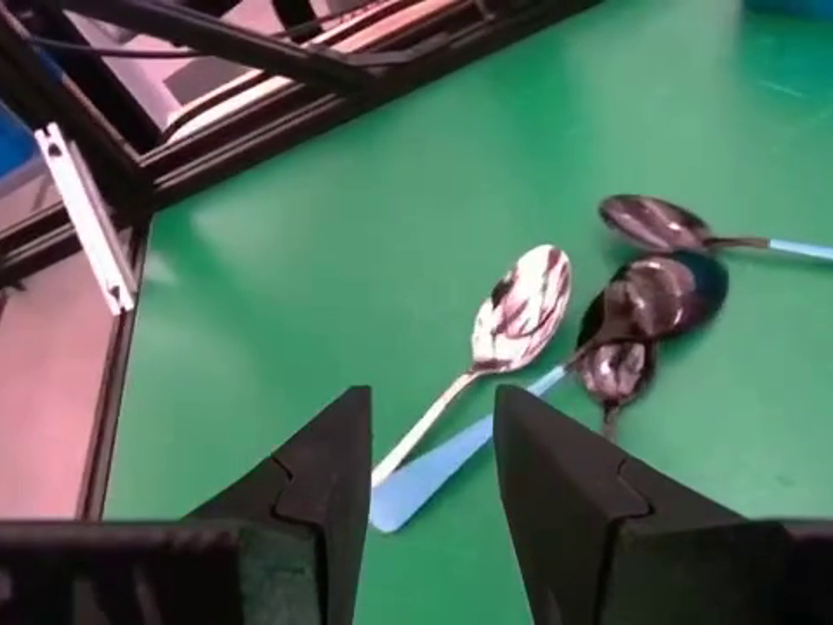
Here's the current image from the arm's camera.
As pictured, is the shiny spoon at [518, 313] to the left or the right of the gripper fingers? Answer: Right
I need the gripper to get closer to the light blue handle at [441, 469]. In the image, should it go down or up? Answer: Down
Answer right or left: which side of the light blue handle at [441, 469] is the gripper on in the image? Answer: Left
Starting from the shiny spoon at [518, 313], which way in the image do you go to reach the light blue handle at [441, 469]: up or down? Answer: Down
